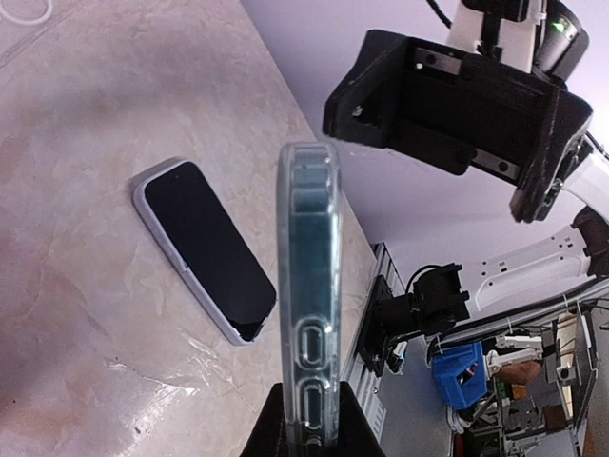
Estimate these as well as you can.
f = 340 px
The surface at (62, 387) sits 13.1 cm from the camera.
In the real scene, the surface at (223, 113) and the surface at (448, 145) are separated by 26.3 cm, point to point.
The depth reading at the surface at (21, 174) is 14.5 cm.
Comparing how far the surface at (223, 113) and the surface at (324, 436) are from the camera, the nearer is the surface at (324, 436).
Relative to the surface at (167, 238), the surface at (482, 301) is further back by 19.8 cm.
